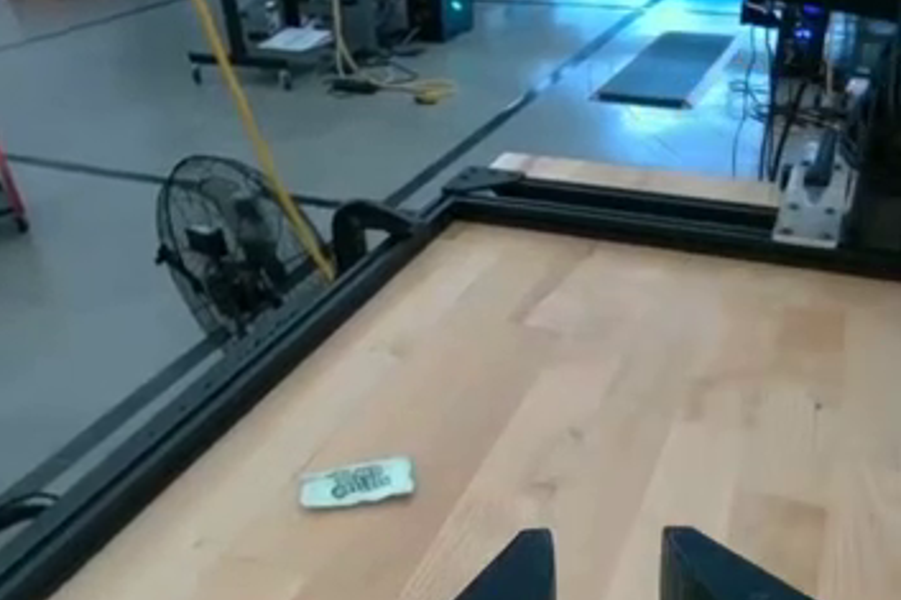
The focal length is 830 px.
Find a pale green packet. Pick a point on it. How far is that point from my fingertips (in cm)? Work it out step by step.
Where the fingertips would meet: at (601, 554), depth ≈ 11.0 cm
Pale green packet: at (368, 481), depth ≈ 45.8 cm
Ahead = object depth - fingertip depth = 45.8 - 11.0 = 34.8 cm
Right of the fingertips ≈ -9.6 cm
Down from the fingertips ≈ 2.1 cm
Total distance = √(ahead² + right² + down²) = √(34.8² + (-9.6)² + 2.1²) = 36.2 cm
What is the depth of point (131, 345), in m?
2.27
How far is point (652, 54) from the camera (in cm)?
442.0
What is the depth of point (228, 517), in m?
0.44
